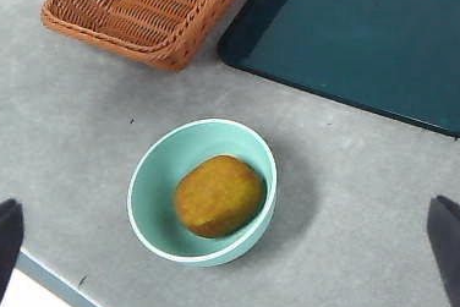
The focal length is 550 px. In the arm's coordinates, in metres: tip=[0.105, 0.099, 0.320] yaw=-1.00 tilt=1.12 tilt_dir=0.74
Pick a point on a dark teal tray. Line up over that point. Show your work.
Dark teal tray: at (376, 40)
Going straight down, the gripper lands: below the picture
Gap right in the picture ≈ 0.055 m
Gap up in the picture ≈ 0.319 m
Picture right, in the arm's axes = (cos(yaw), sin(yaw)) = (cos(-1.00), sin(-1.00)) = (0.540, -0.841)
Picture up, in the arm's axes = (-sin(yaw), cos(yaw)) = (0.841, 0.540)
Move = gap right × picture right + gap up × picture up = 0.055 × (0.540, -0.841) + 0.319 × (0.841, 0.540) = (0.298, 0.126) m
Target = tip + move = (0.105, 0.099) + (0.298, 0.126) = (0.403, 0.225) m
Distance to move = √(0.298² + 0.126²) = 0.324 m
Already lined up (within 0.02 m)? 0.324 ≥ 0.02, so no
